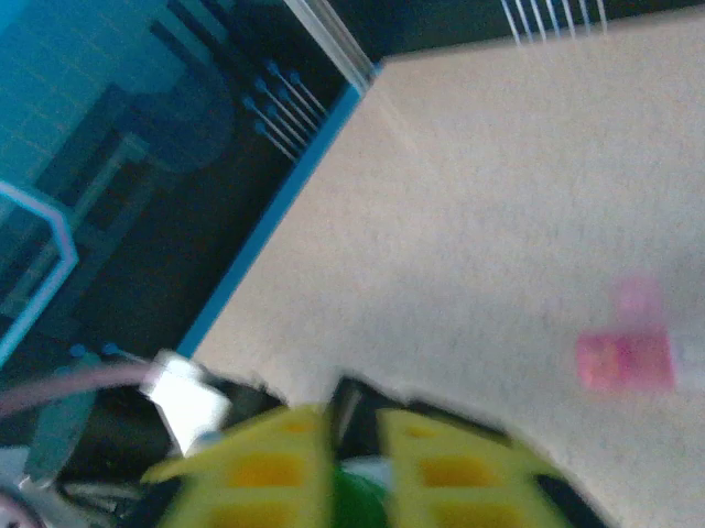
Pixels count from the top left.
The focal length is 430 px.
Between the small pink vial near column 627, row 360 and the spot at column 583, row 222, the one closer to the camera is the small pink vial near column 627, row 360.
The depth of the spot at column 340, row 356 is 49 centimetres.
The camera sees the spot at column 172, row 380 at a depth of 14 centimetres.
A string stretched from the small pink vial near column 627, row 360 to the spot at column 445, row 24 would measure 53 centimetres.
